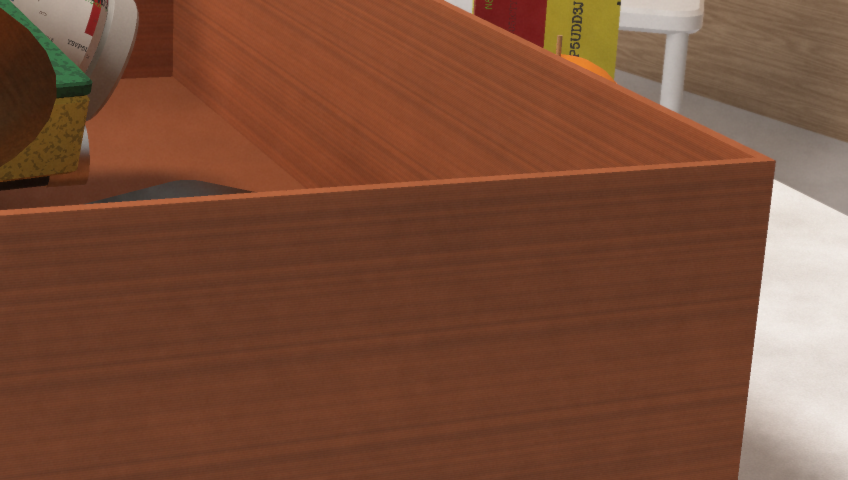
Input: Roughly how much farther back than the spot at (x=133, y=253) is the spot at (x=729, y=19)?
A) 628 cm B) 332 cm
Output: B
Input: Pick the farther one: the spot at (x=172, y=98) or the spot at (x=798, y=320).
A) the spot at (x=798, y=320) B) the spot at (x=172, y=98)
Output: B
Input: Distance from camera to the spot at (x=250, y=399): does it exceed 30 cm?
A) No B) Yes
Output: B
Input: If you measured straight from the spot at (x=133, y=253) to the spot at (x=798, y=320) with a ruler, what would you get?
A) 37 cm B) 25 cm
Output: A
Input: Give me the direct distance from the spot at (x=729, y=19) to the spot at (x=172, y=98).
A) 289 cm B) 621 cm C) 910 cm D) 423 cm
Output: A
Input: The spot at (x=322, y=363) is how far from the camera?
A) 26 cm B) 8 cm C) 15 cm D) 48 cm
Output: D
